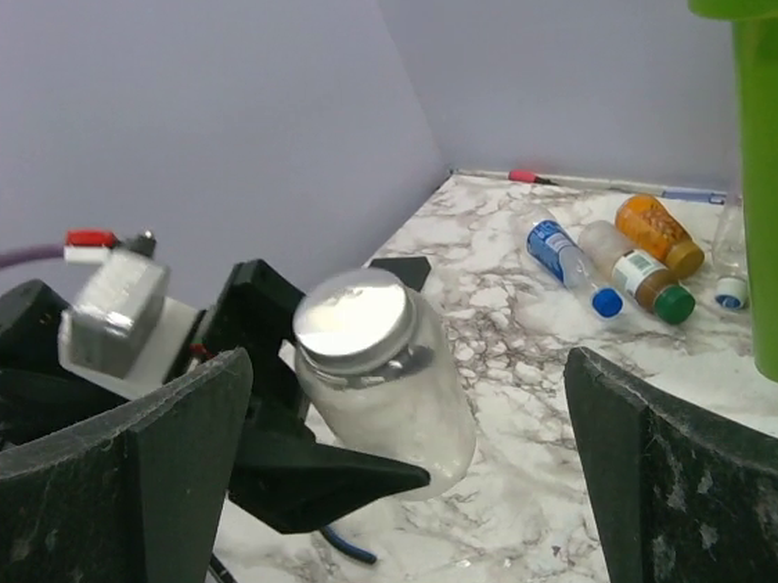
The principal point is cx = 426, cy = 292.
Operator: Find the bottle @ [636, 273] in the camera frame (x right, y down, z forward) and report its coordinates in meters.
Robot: [0.236, -0.021, 0.611]
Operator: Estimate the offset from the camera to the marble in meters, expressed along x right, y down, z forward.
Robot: [0.071, 0.236, 0.499]
